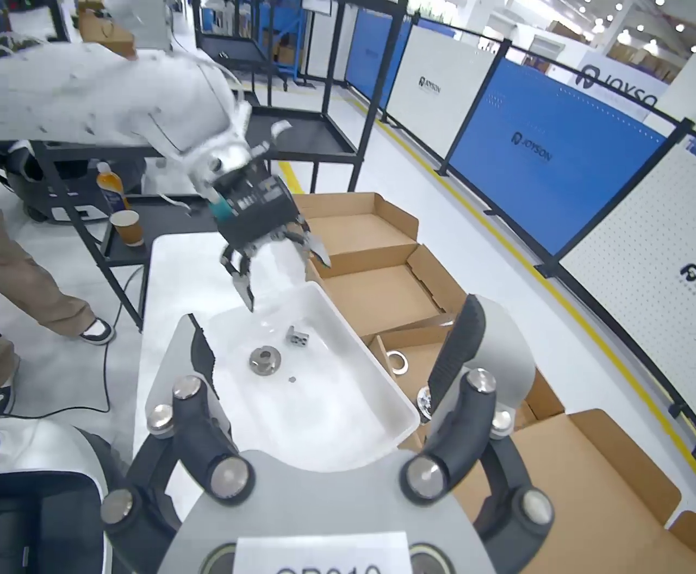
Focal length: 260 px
The camera sees pixel (624, 338) at a depth of 1.408m.
Along the camera's viewing axis, pixel (76, 245) is 1.241m out.
Looking at pixel (60, 253) and pixel (95, 247), what sits nearer the lens is pixel (95, 247).
